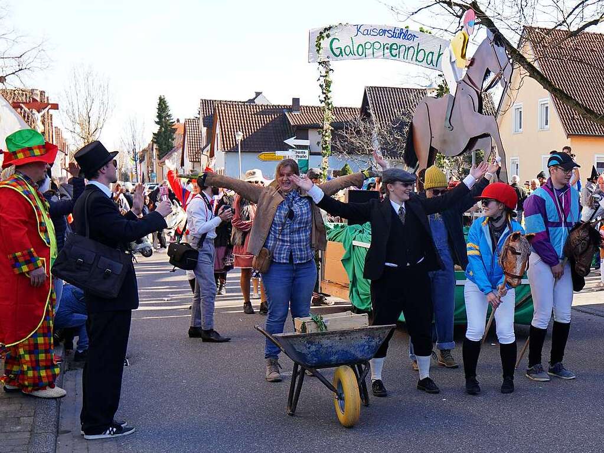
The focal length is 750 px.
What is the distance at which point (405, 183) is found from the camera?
20.1 ft

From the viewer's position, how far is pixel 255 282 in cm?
1234

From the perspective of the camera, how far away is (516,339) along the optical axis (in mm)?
8687

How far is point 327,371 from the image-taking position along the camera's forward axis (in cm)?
721

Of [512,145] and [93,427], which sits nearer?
[93,427]

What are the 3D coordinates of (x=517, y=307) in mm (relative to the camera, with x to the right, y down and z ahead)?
(2495, 936, 8663)

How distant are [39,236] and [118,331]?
1.23m

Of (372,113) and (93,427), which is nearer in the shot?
(93,427)

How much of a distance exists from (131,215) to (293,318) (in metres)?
1.98

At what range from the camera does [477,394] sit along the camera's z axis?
6312 millimetres

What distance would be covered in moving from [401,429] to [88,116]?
4446cm

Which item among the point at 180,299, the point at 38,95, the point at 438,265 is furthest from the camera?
the point at 38,95

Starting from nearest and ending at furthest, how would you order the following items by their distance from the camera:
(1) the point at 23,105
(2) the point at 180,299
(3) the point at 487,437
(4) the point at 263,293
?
(3) the point at 487,437, (4) the point at 263,293, (2) the point at 180,299, (1) the point at 23,105

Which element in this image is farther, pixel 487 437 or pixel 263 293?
pixel 263 293

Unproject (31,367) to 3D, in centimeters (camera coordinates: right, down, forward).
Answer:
(-214, 111, 592)

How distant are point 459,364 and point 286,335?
2.91m

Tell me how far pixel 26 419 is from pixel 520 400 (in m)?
3.85

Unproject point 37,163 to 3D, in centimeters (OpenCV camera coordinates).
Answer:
(-207, -49, 586)

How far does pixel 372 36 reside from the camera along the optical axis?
10695 millimetres

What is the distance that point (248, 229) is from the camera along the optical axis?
33.6ft

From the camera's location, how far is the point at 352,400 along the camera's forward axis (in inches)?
209

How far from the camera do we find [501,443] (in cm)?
504

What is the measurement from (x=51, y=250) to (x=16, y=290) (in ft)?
1.50
